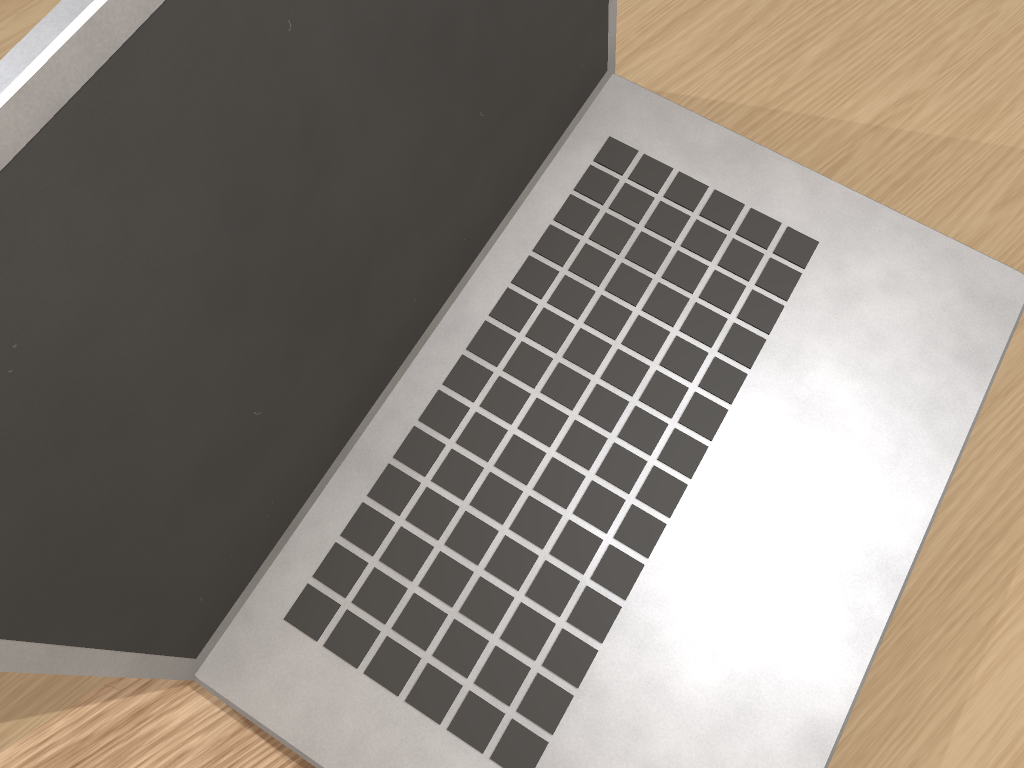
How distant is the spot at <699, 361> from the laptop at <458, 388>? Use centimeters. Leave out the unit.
10.6

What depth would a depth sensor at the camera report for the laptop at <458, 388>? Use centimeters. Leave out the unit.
32.9

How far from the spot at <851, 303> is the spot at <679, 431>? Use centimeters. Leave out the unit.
10.2

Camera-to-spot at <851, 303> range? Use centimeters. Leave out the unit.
34.4

